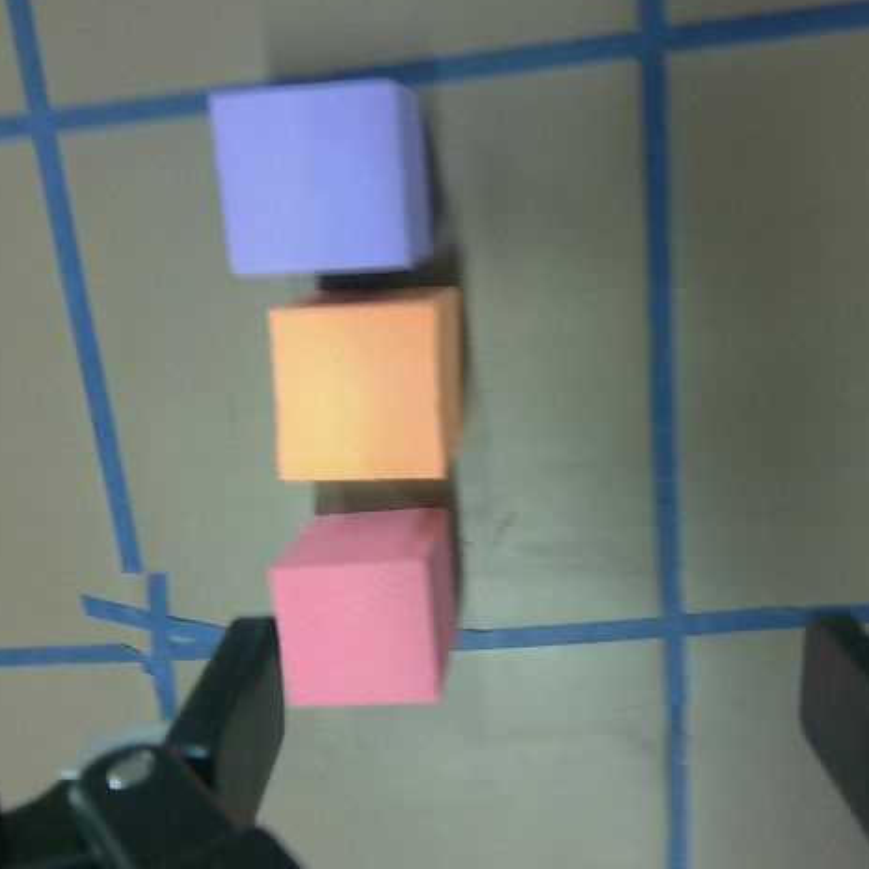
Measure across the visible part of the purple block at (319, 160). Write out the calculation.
Actual size ≈ 6.2 cm
Opposite edges: (314, 83), (328, 273)
Size in pixels = √((328 - 314)² + (273 - 83)²) = 191 px
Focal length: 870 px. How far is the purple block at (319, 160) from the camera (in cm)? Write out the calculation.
Distance = focal length × actual size / size in pixels = 870 × 6.2 / 191 = 28.2 cm
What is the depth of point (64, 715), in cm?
43.5
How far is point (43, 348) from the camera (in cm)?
38.4
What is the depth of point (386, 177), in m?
0.29
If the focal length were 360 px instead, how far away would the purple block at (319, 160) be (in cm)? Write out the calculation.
Distance = focal length × actual size / size in pixels = 360 × 6.2 / 191 = 11.7 cm
